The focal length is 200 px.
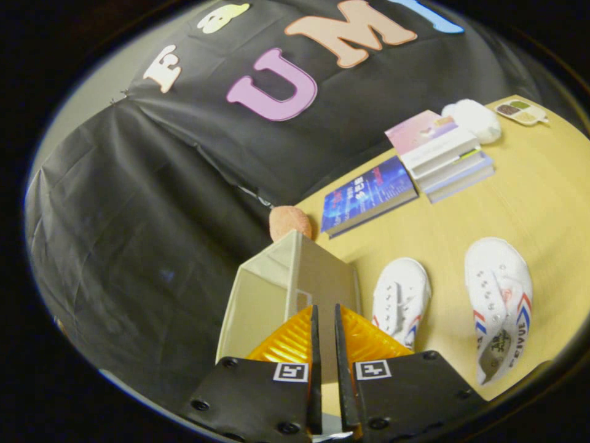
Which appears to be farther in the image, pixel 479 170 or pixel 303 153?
pixel 303 153

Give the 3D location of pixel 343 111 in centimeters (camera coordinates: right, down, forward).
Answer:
(15.7, -45.2, 60.4)

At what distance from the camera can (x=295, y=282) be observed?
256 millimetres

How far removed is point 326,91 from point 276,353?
2.505 ft

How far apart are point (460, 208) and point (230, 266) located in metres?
0.78

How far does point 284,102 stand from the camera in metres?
0.63

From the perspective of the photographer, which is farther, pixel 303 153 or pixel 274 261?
pixel 303 153

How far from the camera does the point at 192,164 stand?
0.86 metres

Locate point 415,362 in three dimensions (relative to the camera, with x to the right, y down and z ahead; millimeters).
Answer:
(46, 67, 51)

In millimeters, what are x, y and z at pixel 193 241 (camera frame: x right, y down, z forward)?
(-406, 85, 730)

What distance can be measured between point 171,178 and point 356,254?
2.800 ft

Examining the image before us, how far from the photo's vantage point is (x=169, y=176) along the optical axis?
30.76 inches

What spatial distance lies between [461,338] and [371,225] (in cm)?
34.2

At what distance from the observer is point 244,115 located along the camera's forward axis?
722 mm

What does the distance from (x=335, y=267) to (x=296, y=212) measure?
0.31 metres

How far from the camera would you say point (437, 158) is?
11.35 inches

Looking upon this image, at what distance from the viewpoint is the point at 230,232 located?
2.775 ft

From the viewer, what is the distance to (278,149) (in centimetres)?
81.9

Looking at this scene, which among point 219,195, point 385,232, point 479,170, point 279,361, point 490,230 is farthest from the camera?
point 219,195

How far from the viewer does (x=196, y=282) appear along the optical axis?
66.8 centimetres

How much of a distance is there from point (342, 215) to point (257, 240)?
504mm

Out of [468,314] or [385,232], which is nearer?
[468,314]

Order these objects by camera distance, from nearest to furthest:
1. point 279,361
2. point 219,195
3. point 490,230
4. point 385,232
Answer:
point 279,361 → point 490,230 → point 385,232 → point 219,195
